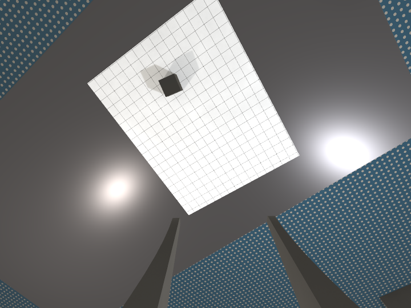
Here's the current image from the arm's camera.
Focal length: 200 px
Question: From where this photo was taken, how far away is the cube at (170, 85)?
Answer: around 0.383 metres

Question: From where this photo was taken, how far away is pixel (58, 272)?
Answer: around 0.584 metres

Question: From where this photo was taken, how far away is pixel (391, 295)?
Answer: around 1.525 metres

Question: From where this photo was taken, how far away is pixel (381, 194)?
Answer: around 1.287 metres

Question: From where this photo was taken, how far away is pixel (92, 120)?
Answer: around 0.441 metres

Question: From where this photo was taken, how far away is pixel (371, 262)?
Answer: around 1.459 metres

